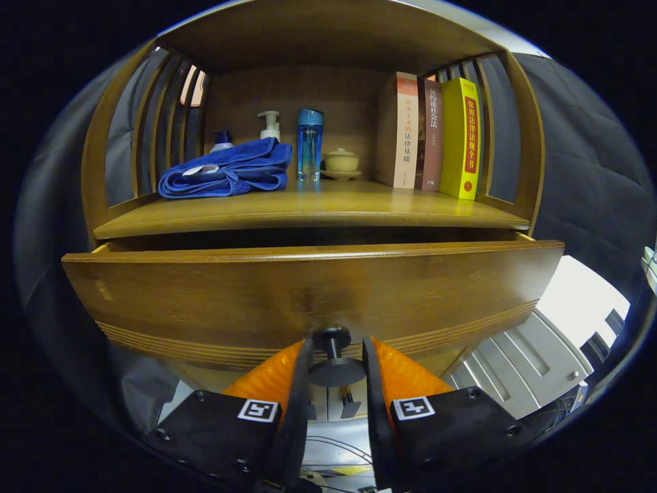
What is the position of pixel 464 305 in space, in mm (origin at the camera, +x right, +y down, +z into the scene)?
(109, 54, 151)

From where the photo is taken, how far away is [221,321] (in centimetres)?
12.7

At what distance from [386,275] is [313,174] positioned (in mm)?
365

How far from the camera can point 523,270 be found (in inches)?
5.88

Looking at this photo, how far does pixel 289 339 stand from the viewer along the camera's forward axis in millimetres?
138

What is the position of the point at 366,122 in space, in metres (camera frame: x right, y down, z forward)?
(0.087, -0.337, 0.450)

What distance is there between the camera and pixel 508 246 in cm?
13.9

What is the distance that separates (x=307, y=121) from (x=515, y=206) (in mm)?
404

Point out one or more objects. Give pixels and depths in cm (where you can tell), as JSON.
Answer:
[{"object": "countertop", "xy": [314, 209], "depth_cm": 18.5}, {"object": "small lidded cup", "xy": [341, 162], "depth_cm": 40.8}, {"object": "pale panelled door", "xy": [526, 363]}, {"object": "folded blue towel", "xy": [228, 171], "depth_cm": 23.6}, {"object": "blue bottle", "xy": [309, 144], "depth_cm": 41.1}, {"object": "pump bottle", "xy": [269, 127], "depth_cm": 40.1}]

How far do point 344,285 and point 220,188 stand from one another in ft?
0.73

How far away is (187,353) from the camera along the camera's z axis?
0.13m

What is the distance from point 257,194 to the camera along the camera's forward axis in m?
0.26

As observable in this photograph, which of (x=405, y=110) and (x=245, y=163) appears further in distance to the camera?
(x=405, y=110)

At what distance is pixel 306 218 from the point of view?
0.17 meters

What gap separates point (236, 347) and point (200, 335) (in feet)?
0.09

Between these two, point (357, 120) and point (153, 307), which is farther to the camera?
point (357, 120)

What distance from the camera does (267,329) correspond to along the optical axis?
5.25 inches
